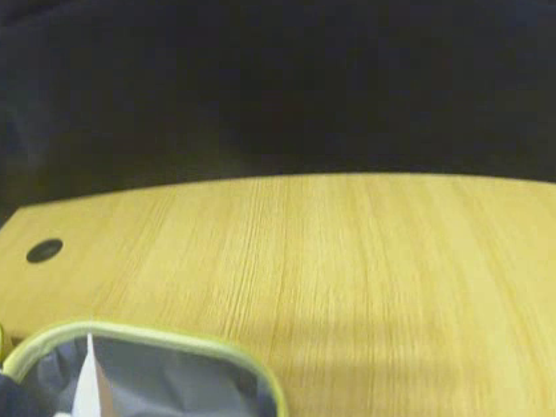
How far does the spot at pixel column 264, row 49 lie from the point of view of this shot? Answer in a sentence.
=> It's about 16.1 inches away.
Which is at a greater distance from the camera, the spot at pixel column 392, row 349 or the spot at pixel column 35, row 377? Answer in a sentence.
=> The spot at pixel column 392, row 349 lies farther out.
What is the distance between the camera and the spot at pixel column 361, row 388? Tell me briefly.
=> Depth: 11.6 inches.
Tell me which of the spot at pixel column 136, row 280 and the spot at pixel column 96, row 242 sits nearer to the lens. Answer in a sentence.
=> The spot at pixel column 136, row 280 is closest.
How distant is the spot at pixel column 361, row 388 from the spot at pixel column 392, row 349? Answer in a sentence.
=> They're about 1.9 inches apart.
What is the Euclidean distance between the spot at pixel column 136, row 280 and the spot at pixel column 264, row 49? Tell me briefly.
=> Best guess: 12.2 inches.
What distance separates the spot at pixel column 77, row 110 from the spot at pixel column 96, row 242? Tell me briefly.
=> Looks like 7.5 inches.
